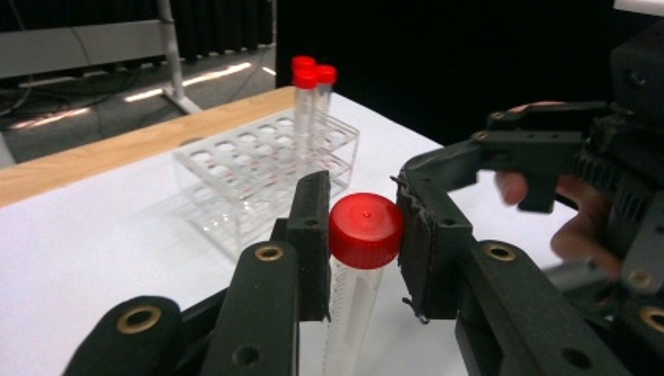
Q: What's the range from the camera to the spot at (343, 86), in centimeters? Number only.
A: 140.9
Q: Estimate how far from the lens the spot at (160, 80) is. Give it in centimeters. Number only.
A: 191.7
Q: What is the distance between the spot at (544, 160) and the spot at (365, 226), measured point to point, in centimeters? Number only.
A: 12.7
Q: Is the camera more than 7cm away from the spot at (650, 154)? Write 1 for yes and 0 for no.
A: 1
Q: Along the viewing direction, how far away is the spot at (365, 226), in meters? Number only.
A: 0.087
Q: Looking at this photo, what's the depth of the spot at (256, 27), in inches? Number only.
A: 93.4
